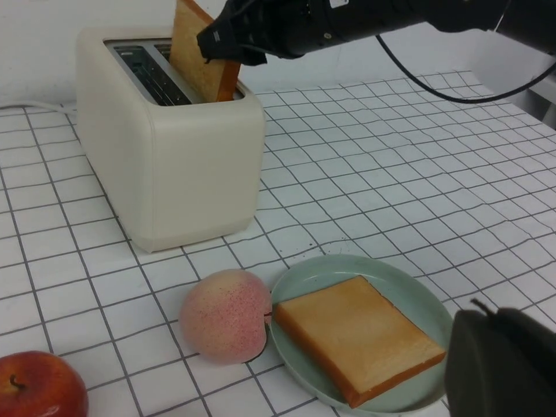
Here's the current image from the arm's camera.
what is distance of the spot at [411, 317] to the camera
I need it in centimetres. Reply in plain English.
The distance from the camera to the spot at [411, 317] is 53.1 cm.
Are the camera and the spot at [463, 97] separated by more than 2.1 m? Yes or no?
No.
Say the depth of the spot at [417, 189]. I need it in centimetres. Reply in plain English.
The distance between the lens and the spot at [417, 189] is 74.6 cm.
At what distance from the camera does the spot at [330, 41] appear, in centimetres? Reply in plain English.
Measured from the camera, the spot at [330, 41] is 39.5 cm away.
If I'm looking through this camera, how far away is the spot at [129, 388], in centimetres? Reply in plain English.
In camera coordinates, the spot at [129, 388] has a depth of 41.4 cm.
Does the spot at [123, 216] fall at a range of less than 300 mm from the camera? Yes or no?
No.
